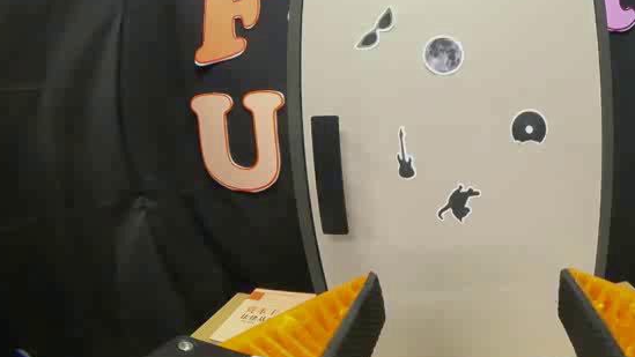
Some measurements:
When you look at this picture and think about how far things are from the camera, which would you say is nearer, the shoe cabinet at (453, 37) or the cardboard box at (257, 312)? That's the shoe cabinet.
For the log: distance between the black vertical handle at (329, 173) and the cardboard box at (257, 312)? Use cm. The distance is about 66.8 cm.
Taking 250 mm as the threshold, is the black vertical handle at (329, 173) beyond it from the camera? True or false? true
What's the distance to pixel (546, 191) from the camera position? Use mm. Approximately 367 mm.
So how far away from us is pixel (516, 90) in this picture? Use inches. 13.8 in.
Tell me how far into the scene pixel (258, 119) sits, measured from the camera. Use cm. The camera is 103.9 cm from pixel (258, 119).
